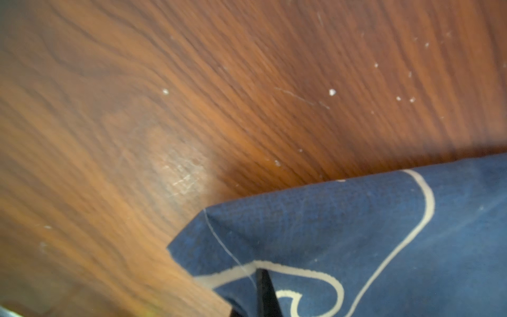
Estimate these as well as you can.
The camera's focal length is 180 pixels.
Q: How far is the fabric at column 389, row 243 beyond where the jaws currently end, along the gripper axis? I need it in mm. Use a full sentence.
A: The approach depth from the fingertips to the fabric at column 389, row 243 is about 11 mm.
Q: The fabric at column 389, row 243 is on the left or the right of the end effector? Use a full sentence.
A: From the hand's current position, the fabric at column 389, row 243 is to the right.
